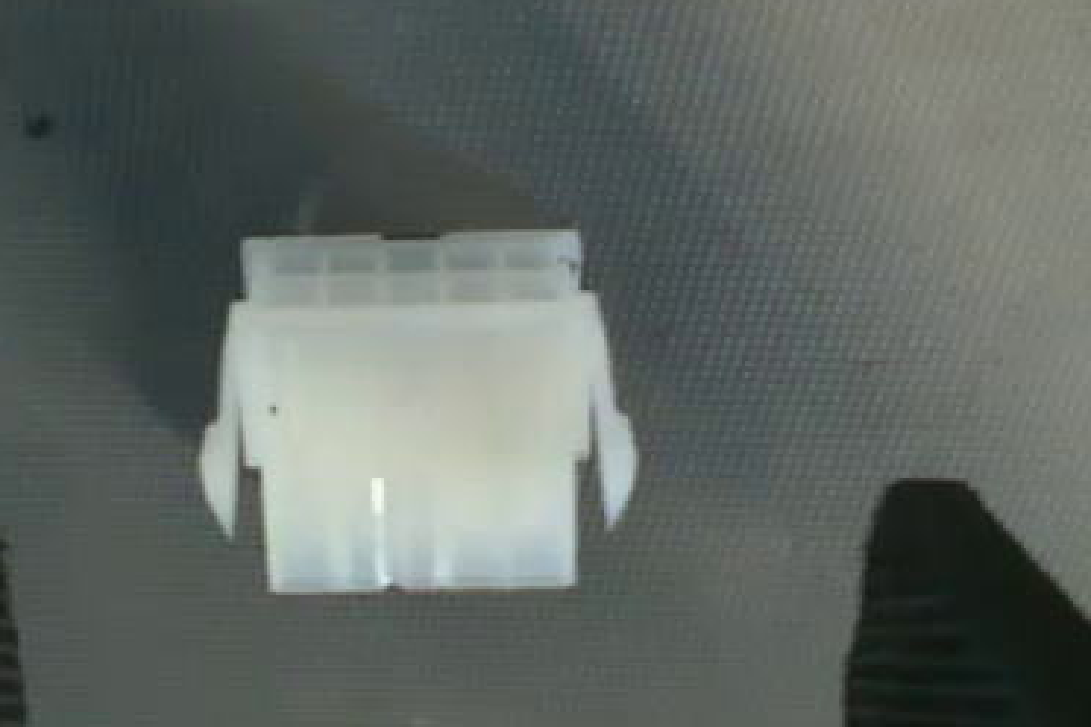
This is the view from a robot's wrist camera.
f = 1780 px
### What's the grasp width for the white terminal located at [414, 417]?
~2.7 centimeters

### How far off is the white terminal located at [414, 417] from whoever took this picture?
~11.6 centimeters

